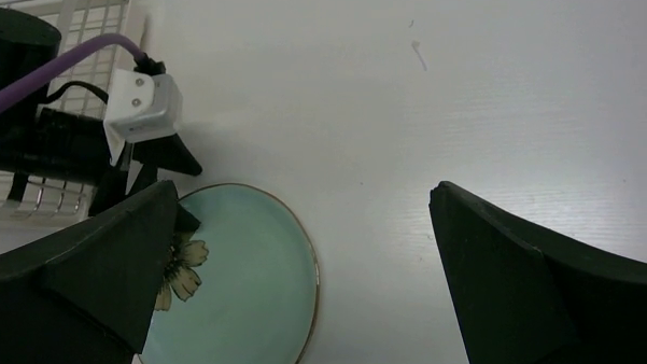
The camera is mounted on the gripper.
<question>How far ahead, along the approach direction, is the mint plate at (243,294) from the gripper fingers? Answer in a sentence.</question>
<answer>Measured along the approach axis, the fingertips are short of the mint plate at (243,294) by 6.1 centimetres.</answer>
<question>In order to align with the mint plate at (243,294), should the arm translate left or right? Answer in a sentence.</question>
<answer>To grasp the mint plate at (243,294), the jaws have to slide left.</answer>
